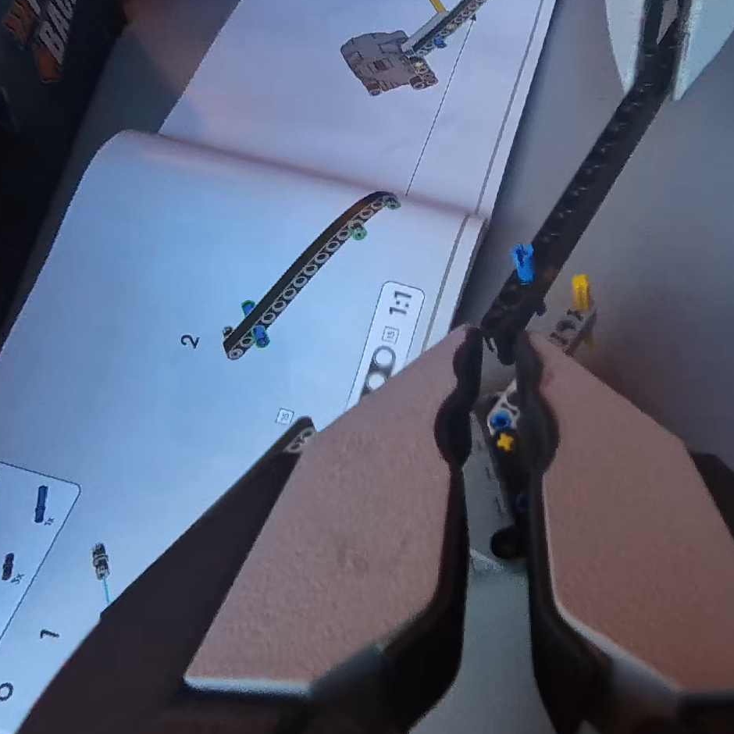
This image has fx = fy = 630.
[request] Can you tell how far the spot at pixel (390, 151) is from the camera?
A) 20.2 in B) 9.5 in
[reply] B)
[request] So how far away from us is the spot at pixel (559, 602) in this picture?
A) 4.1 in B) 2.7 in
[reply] B)
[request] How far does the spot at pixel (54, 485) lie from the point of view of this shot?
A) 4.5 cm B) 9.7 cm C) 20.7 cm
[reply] C)
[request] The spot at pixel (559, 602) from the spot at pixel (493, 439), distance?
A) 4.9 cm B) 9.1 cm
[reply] B)
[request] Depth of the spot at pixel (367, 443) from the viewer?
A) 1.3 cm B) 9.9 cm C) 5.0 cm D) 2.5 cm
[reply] B)
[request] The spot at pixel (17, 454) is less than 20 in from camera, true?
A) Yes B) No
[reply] A)
